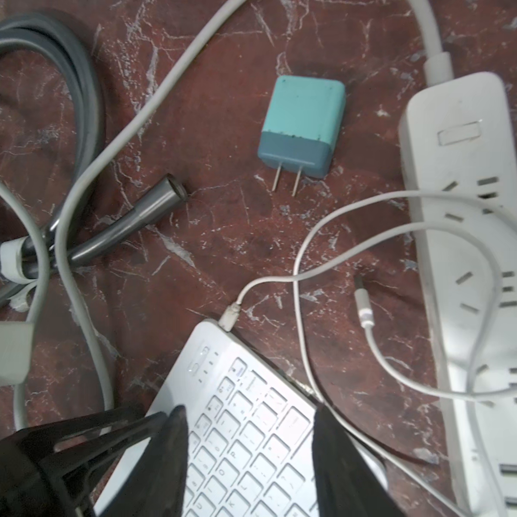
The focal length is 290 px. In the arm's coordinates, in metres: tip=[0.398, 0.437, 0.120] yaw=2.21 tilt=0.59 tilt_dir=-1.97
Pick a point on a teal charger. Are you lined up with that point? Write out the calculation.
Teal charger: at (303, 121)
Where the gripper would land: (299, 344)
Offset right in the picture: about 0.007 m
Offset up in the picture: about 0.123 m
Picture right, in the arm's axes = (cos(yaw), sin(yaw)) = (cos(2.21), sin(2.21)) = (-0.597, 0.803)
Picture up, in the arm's axes = (-sin(yaw), cos(yaw)) = (-0.803, -0.597)
Move = offset right * picture right + offset up * picture up = 0.007 * (-0.597, 0.803) + 0.123 * (-0.803, -0.597) = (-0.103, -0.068) m
New position = tip + move = (0.398, 0.437) + (-0.103, -0.068) = (0.295, 0.369) m
Distance to move = sqrt((-0.103)^2 + (-0.068)^2) = 0.123 m
Lined up (within 0.02 m)? 0.123 >= 0.02, so no
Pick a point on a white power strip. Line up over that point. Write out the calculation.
White power strip: at (455, 126)
Where the gripper would land: (299, 344)
Offset right in the picture: about 0.080 m
Offset up in the picture: about 0.110 m
Picture right, in the arm's axes = (cos(yaw), sin(yaw)) = (cos(2.21), sin(2.21)) = (-0.597, 0.803)
Picture up, in the arm's axes = (-sin(yaw), cos(yaw)) = (-0.803, -0.597)
Move = offset right * picture right + offset up * picture up = 0.080 * (-0.597, 0.803) + 0.110 * (-0.803, -0.597) = (-0.136, -0.001) m
New position = tip + move = (0.398, 0.437) + (-0.136, -0.001) = (0.262, 0.436) m
Distance to move = sqrt((-0.136)^2 + (-0.001)^2) = 0.136 m
Lined up before the move (within 0.02 m)? 0.136 >= 0.02, so no
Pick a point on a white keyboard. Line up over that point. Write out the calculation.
White keyboard: at (248, 413)
Where the gripper would land: (299, 344)
Offset right in the picture: about -0.035 m
Offset up in the picture: about -0.047 m
Picture right, in the arm's axes = (cos(yaw), sin(yaw)) = (cos(2.21), sin(2.21)) = (-0.597, 0.803)
Picture up, in the arm's axes = (-sin(yaw), cos(yaw)) = (-0.803, -0.597)
Move = offset right * picture right + offset up * picture up = -0.035 * (-0.597, 0.803) + (-0.047) * (-0.803, -0.597) = (0.059, 0.000) m
New position = tip + move = (0.398, 0.437) + (0.059, 0.000) = (0.457, 0.437) m
Distance to move = sqrt(0.059^2 + 0.000^2) = 0.059 m
Lined up before the move (within 0.02 m)? 0.059 >= 0.02, so no
